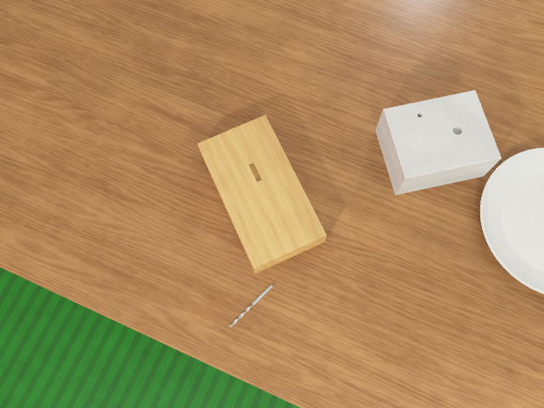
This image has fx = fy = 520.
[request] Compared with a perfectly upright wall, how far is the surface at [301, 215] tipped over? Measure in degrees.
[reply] 90
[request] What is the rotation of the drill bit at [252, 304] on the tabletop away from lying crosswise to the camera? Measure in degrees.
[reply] 45
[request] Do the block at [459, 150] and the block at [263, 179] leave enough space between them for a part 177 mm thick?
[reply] Nope
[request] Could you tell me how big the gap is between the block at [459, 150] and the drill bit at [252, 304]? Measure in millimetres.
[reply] 173
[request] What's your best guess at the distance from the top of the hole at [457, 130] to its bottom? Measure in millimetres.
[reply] 6
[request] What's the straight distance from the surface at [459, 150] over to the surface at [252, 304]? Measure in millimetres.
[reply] 273
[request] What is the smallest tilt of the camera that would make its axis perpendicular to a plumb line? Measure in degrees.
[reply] 72
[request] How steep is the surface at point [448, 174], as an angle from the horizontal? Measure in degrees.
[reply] 90
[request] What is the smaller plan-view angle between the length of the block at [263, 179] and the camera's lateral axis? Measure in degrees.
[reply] 65
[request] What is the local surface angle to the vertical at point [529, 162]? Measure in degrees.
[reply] 67
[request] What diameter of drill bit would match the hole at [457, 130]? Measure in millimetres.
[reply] 10
